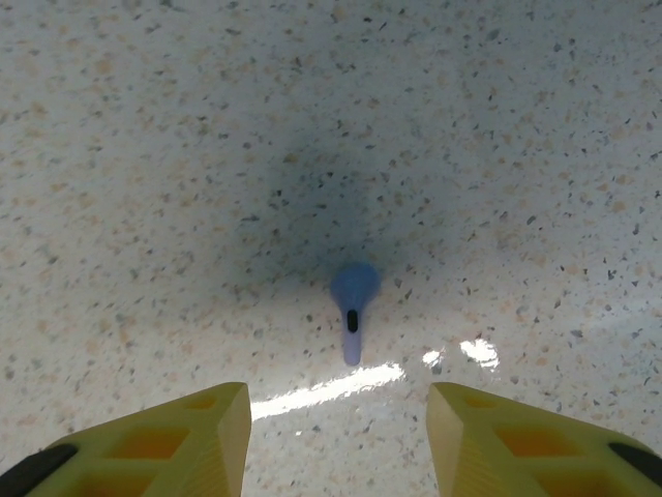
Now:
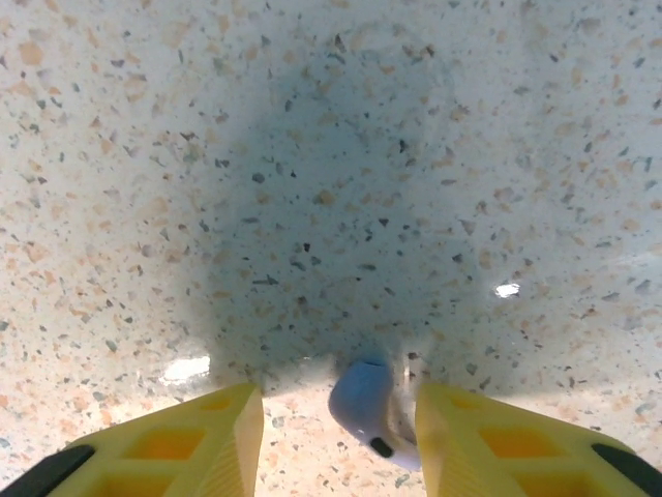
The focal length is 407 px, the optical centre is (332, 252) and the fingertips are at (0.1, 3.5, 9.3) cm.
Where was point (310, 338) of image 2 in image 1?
[282, 261]
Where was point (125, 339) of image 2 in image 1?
[145, 267]
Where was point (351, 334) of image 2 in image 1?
[311, 257]
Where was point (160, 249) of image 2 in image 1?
[177, 196]
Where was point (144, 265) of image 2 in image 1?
[164, 209]
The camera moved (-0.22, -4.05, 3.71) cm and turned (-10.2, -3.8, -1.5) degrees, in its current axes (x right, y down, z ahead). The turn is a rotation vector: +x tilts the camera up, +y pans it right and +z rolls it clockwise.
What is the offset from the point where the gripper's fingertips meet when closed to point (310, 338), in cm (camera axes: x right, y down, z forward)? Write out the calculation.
Match in image 1: (282, 261)
Lens distortion: small
With the camera's turn undone = (282, 261) rotated by (10.2, 3.8, 1.5) degrees = (310, 187)
Disparity in y = 187 - 338 = -151 px
Pixels from centre = 187 - 252 = -65 px
Depth = (focal length × move down - pixels from centre × move ahead) / disparity = (407 × (-4.05) - (-65) × 3.71) / (-151) = (-1648.35 - (-241.15)) / (-151) = -1407.2 / (-151) = 9.3 cm
Right of the camera = (x - centre x) × depth / focal length = (310 - 332) × 9.3 / 407 = -0.5 cm
Down from the camera = (y - centre y) × depth / focal length = (338 - 252) × 9.3 / 407 = 2.0 cm
Offset = (right, down, depth) - fingertips = (-0.5, 2.0, 9.3) - (0.1, 3.5, 9.3) = (-0.6, -1.5, 0.0) cm
Would the fingertips close on that exact spot? maybe
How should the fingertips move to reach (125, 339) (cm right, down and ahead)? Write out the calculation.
Match in image 1: (145, 267)
Lens distortion: small
With the camera's turn undone = (145, 267) rotated by (10.2, 3.8, 1.5) degrees = (176, 190)
Disparity in y = 190 - 339 = -149 px
Pixels from centre = 190 - 252 = -62 px
Depth = (focal length × move down - pixels from centre × move ahead) / disparity = (407 × (-4.05) - (-62) × 3.71) / (-149) = (-1648.35 - (-230.02)) / (-149) = -1418.33 / (-149) = 9.5 cm
Right of the camera = (x - centre x) × depth / focal length = (125 - 332) × 9.5 / 407 = -4.8 cm
Down from the camera = (y - centre y) × depth / focal length = (339 - 252) × 9.5 / 407 = 2.0 cm
Offset = (right, down, depth) - fingertips = (-4.8, 2.0, 9.5) - (0.1, 3.5, 9.3) = (-4.9, -1.5, 0.2) cm
Would the fingertips close on that exact spot? no
